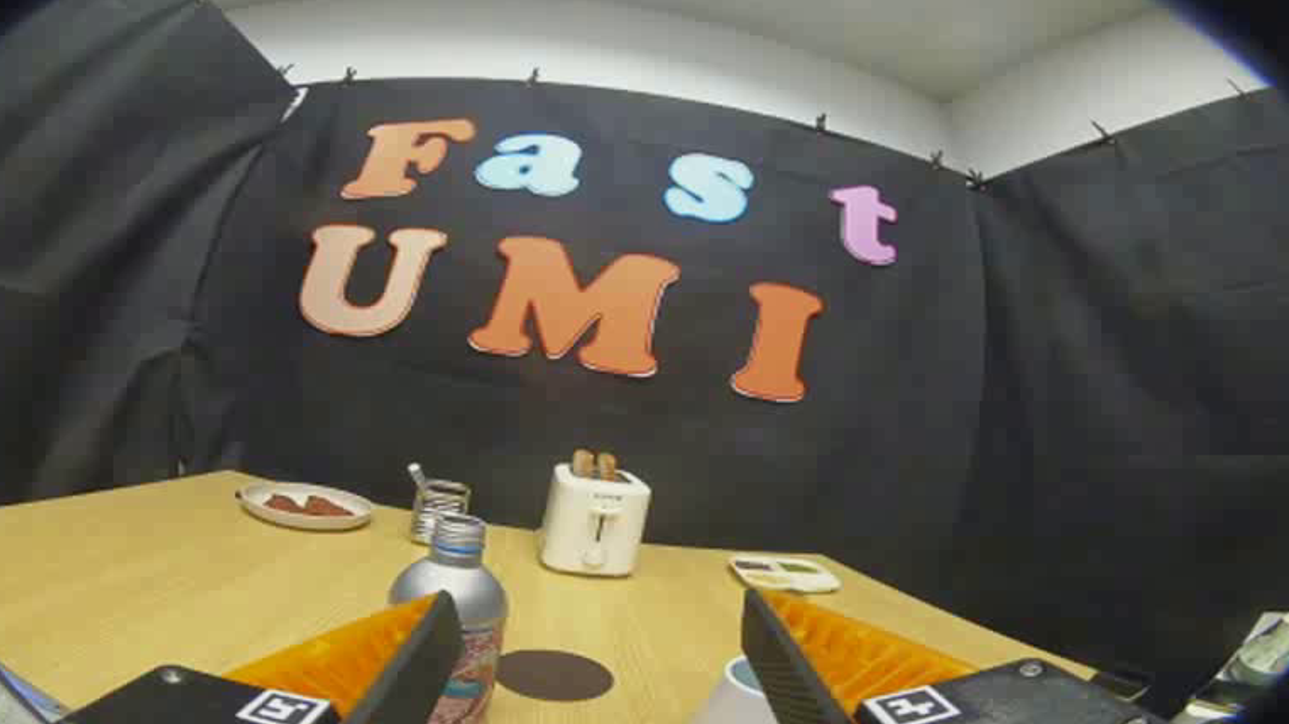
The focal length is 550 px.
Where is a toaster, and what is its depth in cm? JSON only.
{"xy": [594, 518], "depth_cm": 68.1}
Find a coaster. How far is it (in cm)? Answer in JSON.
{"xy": [555, 675], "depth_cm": 38.9}
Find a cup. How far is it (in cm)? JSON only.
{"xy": [735, 714], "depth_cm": 27.2}
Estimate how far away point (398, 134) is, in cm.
100.6
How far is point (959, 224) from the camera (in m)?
0.983
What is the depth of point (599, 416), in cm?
98.5
